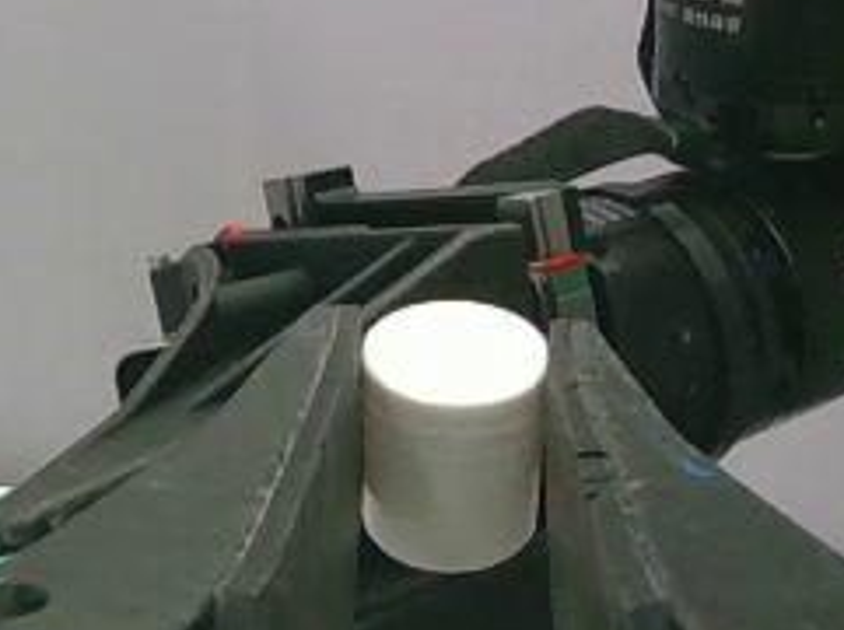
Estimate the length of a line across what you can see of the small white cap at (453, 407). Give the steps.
Real span ~ 2.7 cm
Opposite edges: (453, 302), (453, 572)
Apparent span = 572 - 302 = 270 px
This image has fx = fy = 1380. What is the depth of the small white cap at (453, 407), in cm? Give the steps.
Distance from the camera = focal length * real span / apparent span = 1380 * 2.7 / 270 = 13.8 cm
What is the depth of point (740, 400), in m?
0.258
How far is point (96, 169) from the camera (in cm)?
89.2
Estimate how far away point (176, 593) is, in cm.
7.4
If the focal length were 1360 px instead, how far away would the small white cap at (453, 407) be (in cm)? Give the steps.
Distance from the camera = focal length * real span / apparent span = 1360 * 2.7 / 270 = 13.6 cm
